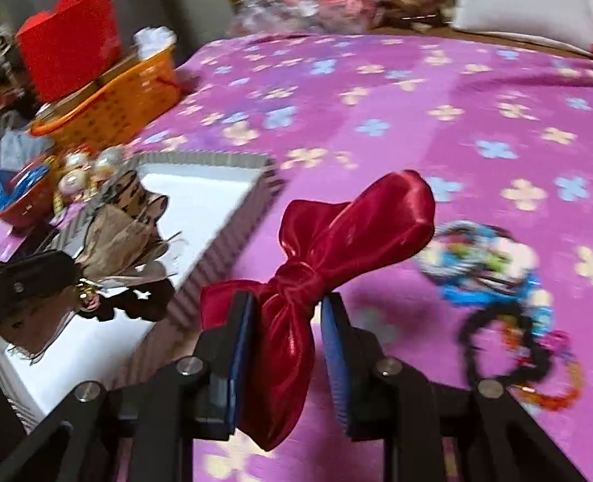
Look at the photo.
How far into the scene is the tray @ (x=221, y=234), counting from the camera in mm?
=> 269
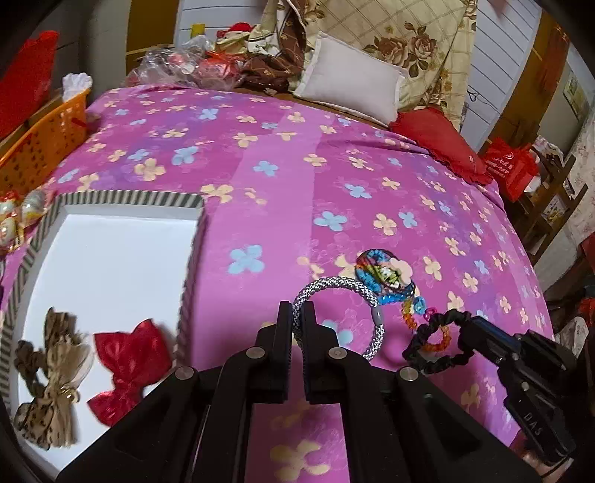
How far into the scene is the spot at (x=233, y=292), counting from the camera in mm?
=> 201
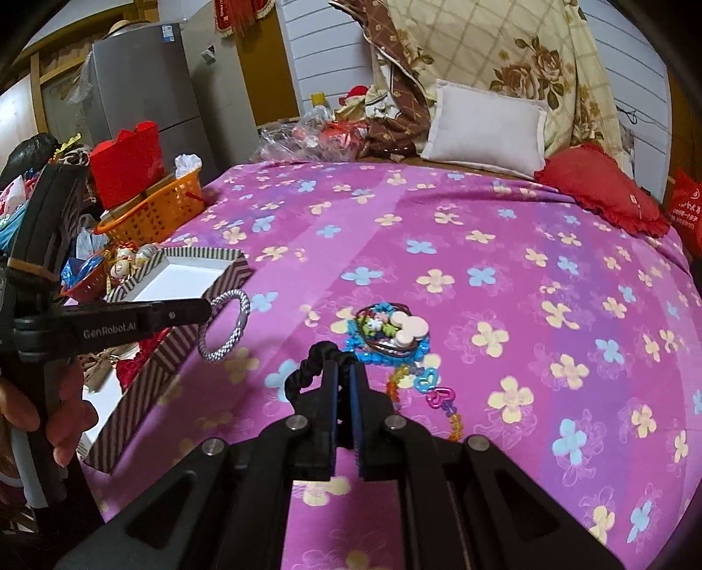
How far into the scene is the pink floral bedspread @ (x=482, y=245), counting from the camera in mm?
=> 323
